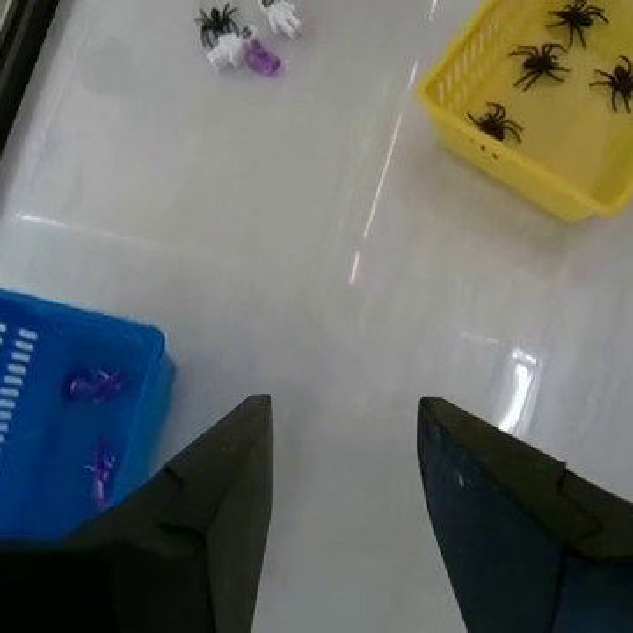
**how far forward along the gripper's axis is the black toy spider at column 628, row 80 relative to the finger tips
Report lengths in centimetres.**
24.8 centimetres from the fingertips.

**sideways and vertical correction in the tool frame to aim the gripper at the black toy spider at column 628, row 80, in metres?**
Move 0.176 metres to the right and 0.075 metres up.

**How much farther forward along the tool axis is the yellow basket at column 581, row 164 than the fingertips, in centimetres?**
It's 22.9 centimetres.

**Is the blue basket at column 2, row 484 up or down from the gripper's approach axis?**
In gripper coordinates, the vertical direction toward the blue basket at column 2, row 484 is down.

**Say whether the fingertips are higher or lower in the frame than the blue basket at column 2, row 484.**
The fingertips are higher in the frame.

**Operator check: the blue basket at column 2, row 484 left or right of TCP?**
Should be left.

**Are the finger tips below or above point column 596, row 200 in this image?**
The finger tips appear below point column 596, row 200 in the image.

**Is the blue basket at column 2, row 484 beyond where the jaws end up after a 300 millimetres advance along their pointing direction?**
No

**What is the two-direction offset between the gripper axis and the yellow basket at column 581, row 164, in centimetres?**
Aligning the claw with the yellow basket at column 581, row 164 in the end effector's frame takes 14.7 centimetres to the right and 3.0 centimetres up.

